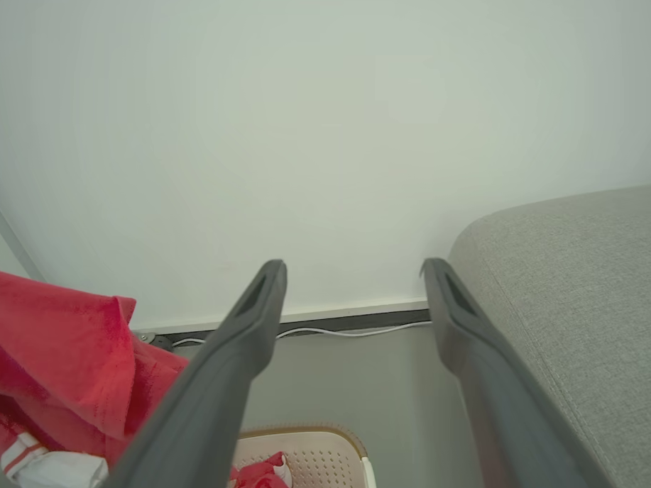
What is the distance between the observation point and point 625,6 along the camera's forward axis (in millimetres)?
428

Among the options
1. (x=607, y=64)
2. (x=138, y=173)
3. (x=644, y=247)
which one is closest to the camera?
(x=644, y=247)

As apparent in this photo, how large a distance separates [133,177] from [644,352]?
0.709 meters

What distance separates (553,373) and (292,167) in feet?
1.528

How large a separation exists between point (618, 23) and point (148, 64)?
0.669 m

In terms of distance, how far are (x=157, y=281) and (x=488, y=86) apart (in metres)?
0.700

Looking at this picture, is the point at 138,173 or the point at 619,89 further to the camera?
the point at 138,173

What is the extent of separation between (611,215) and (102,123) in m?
0.729

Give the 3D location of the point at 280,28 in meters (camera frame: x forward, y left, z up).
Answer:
(0.493, 0.064, 0.304)

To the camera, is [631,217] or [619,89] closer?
[631,217]

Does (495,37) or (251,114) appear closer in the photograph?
(495,37)

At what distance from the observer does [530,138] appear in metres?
0.530

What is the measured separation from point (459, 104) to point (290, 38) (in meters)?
0.266

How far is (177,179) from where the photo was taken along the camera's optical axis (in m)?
0.621

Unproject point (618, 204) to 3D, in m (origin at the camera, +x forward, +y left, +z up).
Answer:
(0.382, -0.337, 0.045)

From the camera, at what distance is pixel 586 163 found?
537mm

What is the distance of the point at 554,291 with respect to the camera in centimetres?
30.5

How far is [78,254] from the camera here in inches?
28.08

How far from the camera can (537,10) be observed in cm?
44.6

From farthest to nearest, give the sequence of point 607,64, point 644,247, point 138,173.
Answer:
1. point 138,173
2. point 607,64
3. point 644,247

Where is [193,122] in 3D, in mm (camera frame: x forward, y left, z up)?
(570, 211, 195)

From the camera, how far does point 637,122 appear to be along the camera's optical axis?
19.54 inches

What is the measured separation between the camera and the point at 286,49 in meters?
0.505
